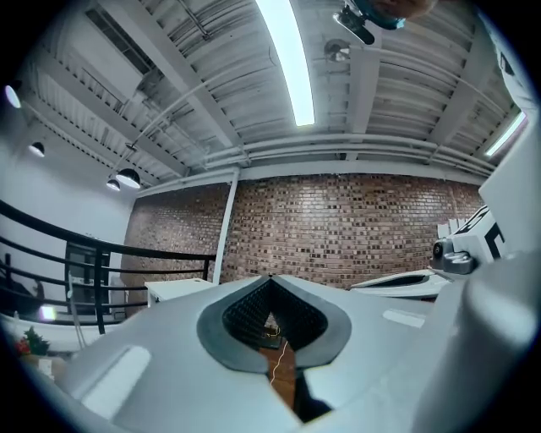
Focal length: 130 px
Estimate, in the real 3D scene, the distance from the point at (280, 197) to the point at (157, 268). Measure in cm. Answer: 336.2
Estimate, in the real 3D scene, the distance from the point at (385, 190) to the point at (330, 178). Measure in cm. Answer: 86.5
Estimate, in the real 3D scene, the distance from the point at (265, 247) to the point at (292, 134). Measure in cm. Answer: 186.0
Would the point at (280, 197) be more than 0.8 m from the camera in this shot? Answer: yep
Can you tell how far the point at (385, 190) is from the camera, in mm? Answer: 1511
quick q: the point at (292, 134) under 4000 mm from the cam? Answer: yep
